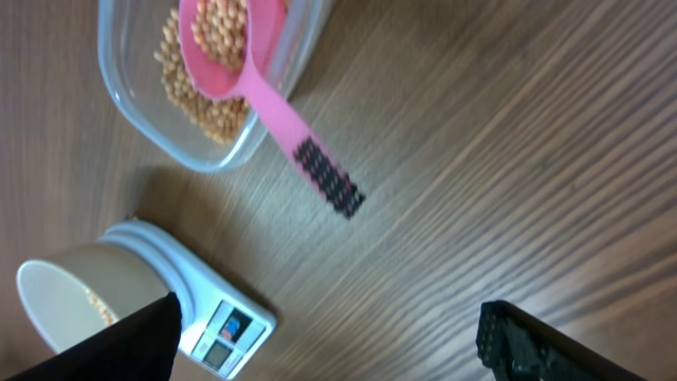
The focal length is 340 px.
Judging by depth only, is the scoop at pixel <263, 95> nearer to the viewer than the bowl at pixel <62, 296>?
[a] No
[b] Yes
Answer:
[b]
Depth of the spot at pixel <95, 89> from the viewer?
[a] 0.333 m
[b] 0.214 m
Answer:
[a]
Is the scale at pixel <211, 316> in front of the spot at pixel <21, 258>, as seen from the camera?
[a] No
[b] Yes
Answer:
[b]
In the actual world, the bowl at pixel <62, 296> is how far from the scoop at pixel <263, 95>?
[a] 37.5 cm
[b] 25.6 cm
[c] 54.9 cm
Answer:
[a]
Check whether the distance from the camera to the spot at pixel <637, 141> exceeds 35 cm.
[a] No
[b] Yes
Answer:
[a]
